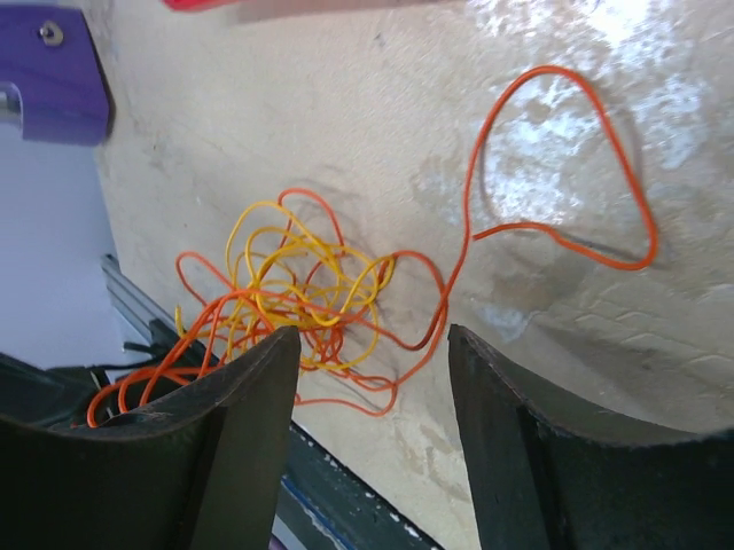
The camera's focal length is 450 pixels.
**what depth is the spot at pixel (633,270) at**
Approximately 12.8 cm

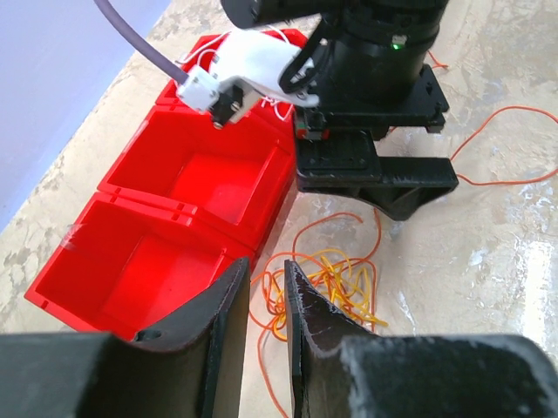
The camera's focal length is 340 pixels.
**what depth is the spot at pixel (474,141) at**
Approximately 32.2 cm

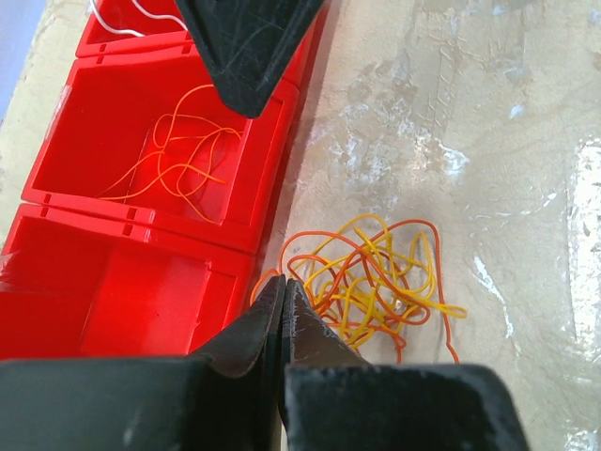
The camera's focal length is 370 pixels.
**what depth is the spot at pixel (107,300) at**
Approximately 31.4 cm

